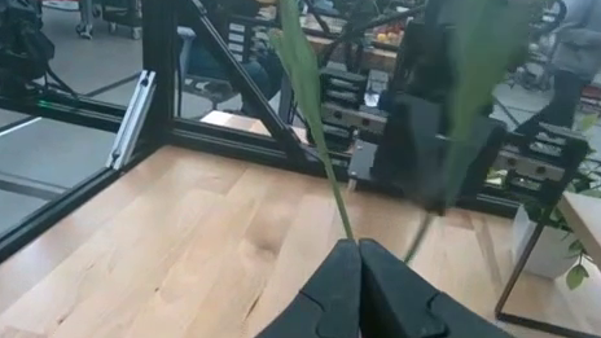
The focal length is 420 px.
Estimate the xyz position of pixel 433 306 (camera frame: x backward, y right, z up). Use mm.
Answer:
(-67, 22, -23)

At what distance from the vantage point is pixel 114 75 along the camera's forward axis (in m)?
3.228

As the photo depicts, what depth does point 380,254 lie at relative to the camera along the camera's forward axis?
0.092m

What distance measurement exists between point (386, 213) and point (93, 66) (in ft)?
11.201

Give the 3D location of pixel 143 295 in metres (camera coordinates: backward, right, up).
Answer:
(-0.365, -0.136, -0.110)

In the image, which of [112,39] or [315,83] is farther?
[112,39]

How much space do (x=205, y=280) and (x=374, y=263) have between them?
335 mm

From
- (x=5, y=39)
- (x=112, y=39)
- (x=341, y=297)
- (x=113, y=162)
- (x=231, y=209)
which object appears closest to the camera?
(x=341, y=297)

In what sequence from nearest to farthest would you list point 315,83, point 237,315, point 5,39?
point 315,83
point 237,315
point 5,39

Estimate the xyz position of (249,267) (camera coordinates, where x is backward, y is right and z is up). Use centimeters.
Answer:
(-41.9, -5.1, -9.9)

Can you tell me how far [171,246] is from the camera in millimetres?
432

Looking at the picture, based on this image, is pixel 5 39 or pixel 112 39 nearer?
pixel 5 39

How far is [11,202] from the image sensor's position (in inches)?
69.33

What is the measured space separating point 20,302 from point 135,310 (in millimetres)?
89

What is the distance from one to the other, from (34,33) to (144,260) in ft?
1.484

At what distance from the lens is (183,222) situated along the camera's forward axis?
1.552 feet

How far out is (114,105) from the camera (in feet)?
2.306

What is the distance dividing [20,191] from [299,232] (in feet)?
5.939

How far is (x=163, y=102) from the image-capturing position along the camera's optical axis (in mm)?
624

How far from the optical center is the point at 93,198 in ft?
1.615

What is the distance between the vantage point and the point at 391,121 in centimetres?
27.5

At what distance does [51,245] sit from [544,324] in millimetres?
487

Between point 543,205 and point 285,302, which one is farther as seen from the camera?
point 285,302
